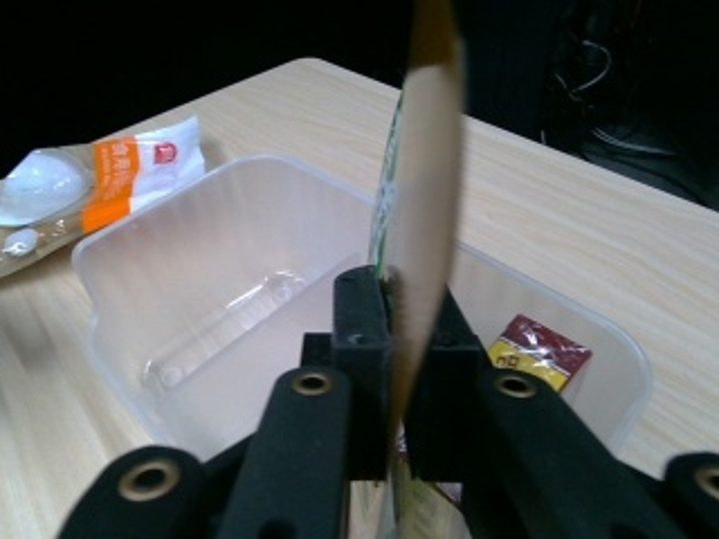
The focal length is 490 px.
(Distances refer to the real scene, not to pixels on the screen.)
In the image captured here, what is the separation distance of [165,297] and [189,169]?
0.495ft

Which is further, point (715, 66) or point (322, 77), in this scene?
point (715, 66)

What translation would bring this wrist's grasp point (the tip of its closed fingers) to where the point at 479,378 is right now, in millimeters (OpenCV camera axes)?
(15, 8, -38)

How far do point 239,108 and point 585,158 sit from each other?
1.35 metres

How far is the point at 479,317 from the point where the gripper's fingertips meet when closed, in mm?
129

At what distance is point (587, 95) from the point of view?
59.46 inches

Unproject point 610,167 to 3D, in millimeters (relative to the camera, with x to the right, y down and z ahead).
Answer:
(760, -312, 1517)

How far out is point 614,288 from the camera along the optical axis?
31.7 cm

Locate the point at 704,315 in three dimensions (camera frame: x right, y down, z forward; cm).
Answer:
(20.4, 2.7, 29.8)

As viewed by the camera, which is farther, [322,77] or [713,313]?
[322,77]

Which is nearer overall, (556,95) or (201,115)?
(201,115)

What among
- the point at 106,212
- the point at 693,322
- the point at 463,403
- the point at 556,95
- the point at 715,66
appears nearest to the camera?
the point at 463,403

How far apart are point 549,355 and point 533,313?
73 mm

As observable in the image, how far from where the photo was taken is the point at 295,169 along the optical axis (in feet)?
0.91

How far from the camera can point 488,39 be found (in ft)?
4.27

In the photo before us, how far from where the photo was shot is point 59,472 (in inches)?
9.75

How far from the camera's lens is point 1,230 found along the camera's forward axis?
1.168ft

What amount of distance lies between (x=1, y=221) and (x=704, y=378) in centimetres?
48.3

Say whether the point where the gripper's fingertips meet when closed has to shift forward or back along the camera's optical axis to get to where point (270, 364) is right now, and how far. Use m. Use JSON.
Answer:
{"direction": "forward", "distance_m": 0.141}

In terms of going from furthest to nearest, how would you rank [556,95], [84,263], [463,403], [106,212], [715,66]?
[556,95]
[715,66]
[106,212]
[84,263]
[463,403]

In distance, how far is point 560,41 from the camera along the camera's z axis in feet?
4.23

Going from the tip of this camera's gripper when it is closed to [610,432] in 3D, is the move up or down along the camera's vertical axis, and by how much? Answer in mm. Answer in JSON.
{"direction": "down", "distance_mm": 48}

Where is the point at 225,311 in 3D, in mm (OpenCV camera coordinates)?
(-89, 27, 318)

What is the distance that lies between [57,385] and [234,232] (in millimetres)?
142

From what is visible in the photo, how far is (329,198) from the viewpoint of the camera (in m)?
0.27

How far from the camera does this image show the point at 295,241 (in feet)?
1.04

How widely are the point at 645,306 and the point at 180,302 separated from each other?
28.5 cm
